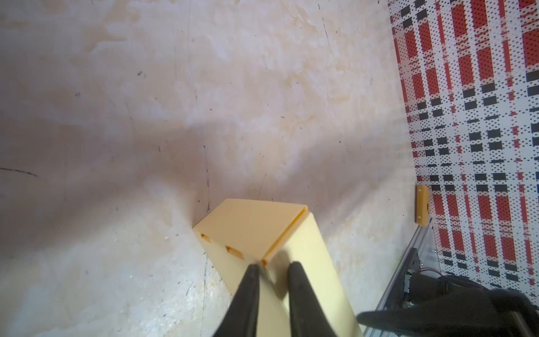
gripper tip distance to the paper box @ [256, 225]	0.029 m
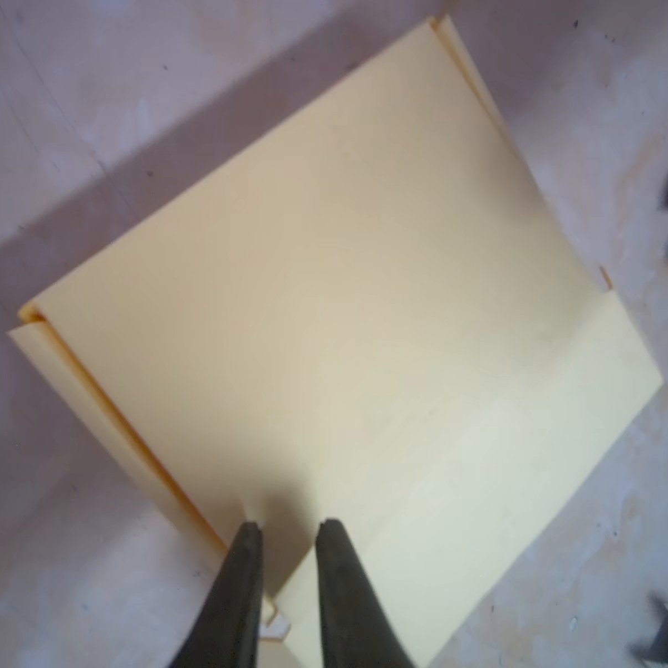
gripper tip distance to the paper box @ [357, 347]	0.052 m
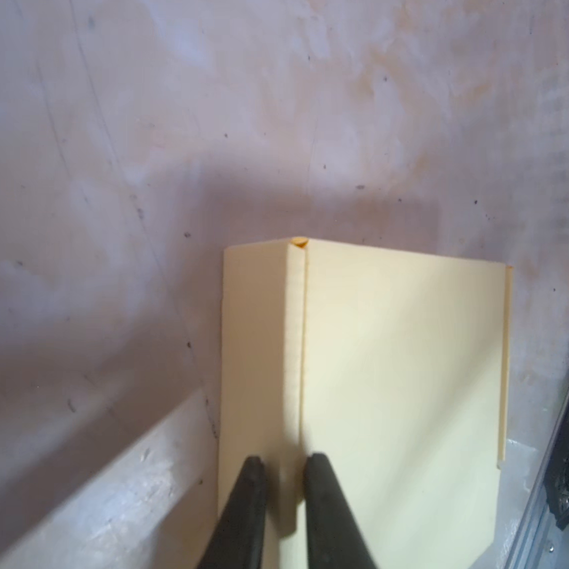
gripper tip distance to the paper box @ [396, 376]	0.052 m
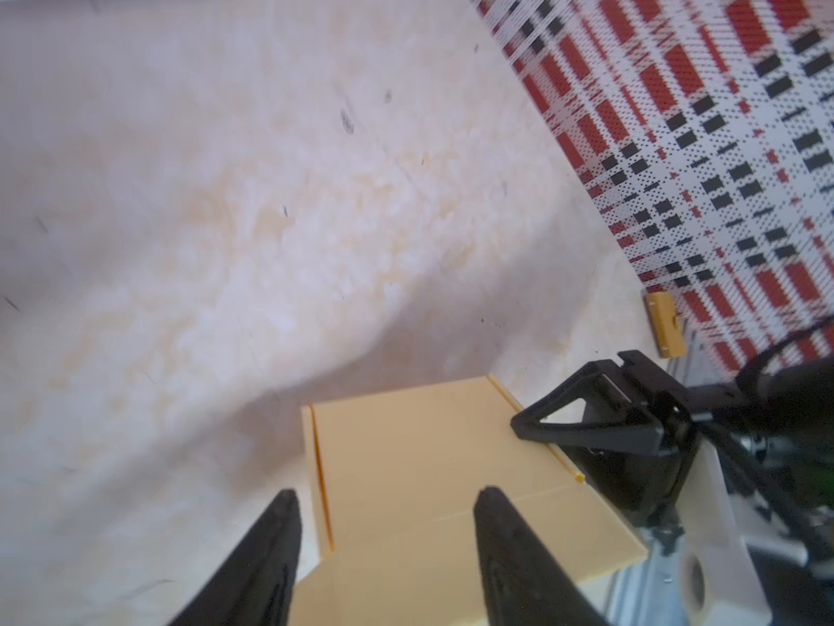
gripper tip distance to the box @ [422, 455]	0.129 m
